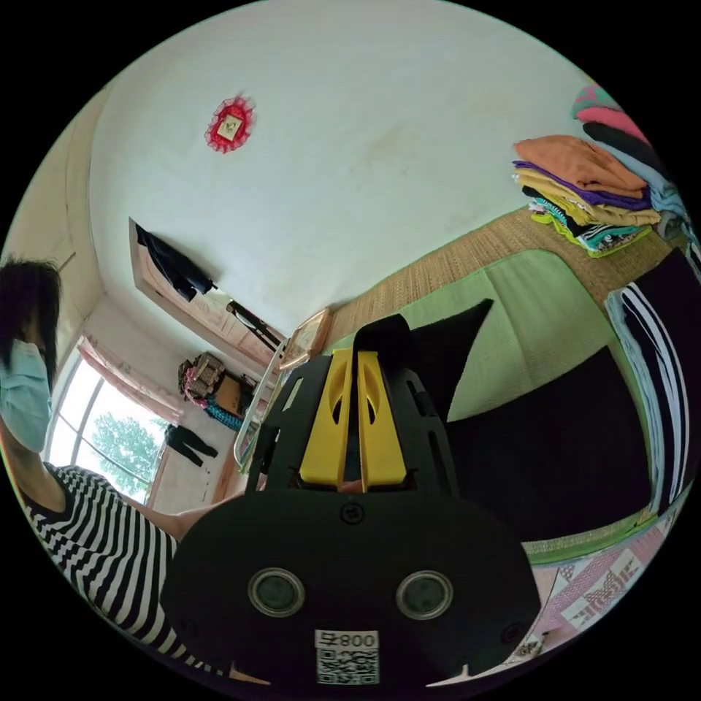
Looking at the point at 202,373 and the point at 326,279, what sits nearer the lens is the point at 326,279.
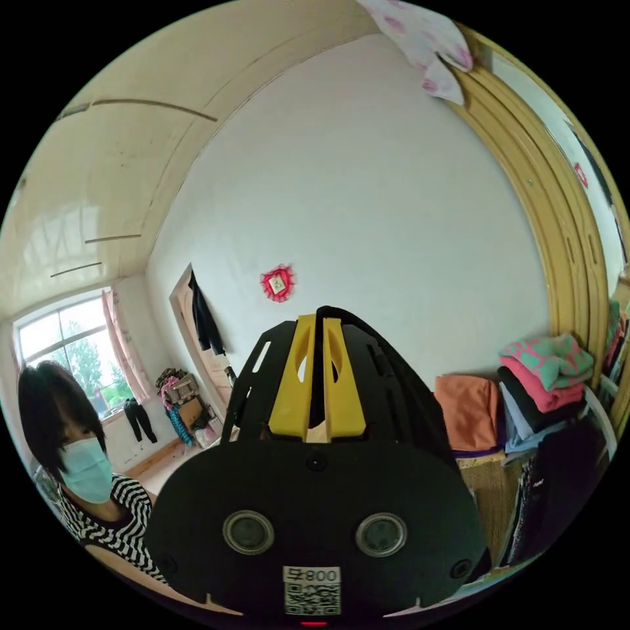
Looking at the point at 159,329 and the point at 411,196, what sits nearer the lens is the point at 411,196.
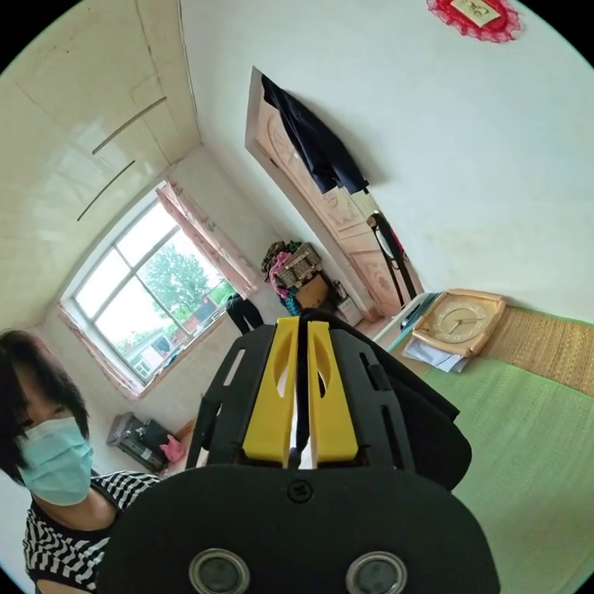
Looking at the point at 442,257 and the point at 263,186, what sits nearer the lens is the point at 442,257.
